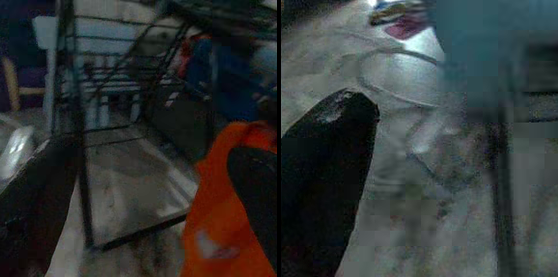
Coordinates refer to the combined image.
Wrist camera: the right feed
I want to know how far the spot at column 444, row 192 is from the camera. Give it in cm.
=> 97.5 centimeters.
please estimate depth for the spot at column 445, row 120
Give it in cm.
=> 98.3 centimeters.
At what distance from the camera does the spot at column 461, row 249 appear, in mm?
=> 919 millimeters.
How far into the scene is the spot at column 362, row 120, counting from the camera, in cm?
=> 9.0 centimeters.
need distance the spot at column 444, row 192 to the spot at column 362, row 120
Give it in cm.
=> 89.8 centimeters.
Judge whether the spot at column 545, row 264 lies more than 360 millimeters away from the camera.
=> Yes.
